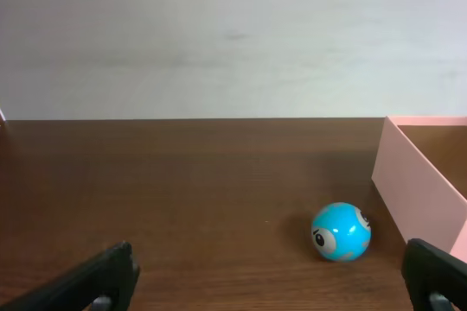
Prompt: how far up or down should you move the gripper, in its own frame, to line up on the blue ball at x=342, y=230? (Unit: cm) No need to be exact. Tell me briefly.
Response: The gripper should go 11 centimeters down.

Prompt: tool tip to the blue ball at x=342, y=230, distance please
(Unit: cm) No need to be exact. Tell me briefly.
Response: About 19 centimeters.

